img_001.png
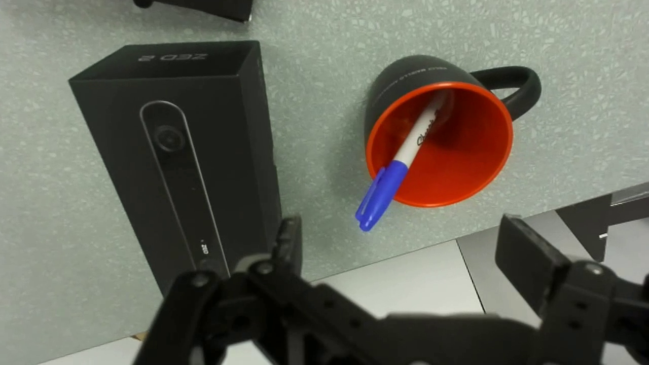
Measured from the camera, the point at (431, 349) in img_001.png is 8.2 centimeters away.
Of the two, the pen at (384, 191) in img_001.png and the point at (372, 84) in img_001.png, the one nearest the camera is the pen at (384, 191) in img_001.png.
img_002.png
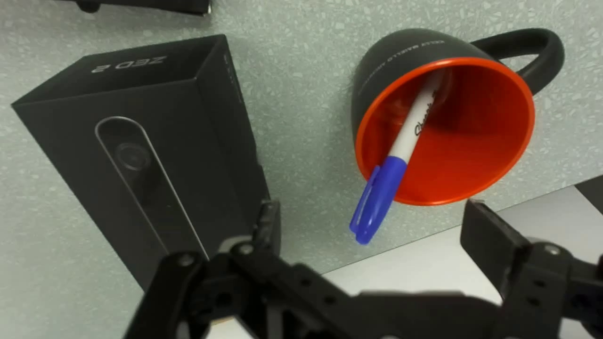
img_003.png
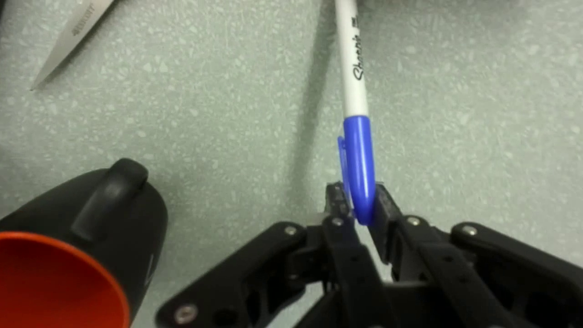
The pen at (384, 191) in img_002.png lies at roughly 17.9 centimeters from the camera.
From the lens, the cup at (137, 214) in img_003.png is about 20.2 centimeters away.
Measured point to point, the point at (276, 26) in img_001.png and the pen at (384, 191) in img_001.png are 14.7 centimeters apart.
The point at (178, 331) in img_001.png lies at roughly 8.9 centimeters from the camera.
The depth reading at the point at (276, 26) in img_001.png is 27.2 centimeters.
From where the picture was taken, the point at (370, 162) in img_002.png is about 19.6 centimeters away.
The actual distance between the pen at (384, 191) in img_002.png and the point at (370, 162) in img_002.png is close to 2.3 centimeters.
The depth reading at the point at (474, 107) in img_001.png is 24.6 centimeters.
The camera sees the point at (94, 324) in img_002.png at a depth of 45.8 centimeters.
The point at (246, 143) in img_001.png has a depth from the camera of 23.9 centimeters.
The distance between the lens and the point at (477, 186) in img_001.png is 23.9 centimeters.
